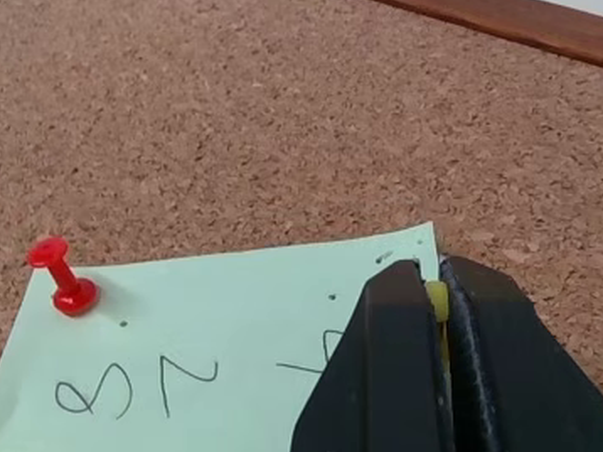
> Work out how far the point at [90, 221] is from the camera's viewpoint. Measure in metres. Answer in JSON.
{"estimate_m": 0.136}
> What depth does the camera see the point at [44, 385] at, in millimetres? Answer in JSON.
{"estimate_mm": 111}
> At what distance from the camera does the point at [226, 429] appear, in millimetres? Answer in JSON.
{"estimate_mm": 101}
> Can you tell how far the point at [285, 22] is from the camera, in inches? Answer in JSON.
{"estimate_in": 7.0}
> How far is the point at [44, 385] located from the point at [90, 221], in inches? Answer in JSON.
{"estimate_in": 1.4}
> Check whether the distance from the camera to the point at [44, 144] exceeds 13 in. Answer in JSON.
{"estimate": false}
